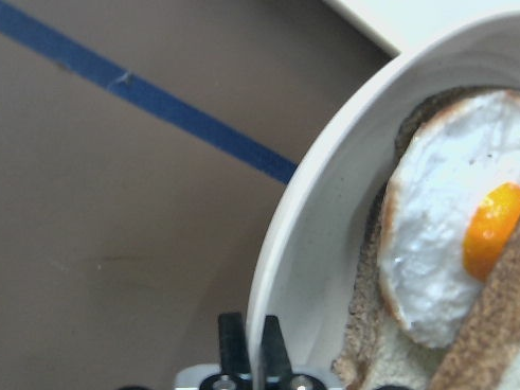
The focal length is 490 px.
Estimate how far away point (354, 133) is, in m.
0.151
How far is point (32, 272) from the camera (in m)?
0.201
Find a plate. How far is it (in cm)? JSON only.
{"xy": [305, 272], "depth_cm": 16.1}
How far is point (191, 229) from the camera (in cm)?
22.4
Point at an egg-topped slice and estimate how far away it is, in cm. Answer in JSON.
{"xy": [463, 180], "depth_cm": 14.7}
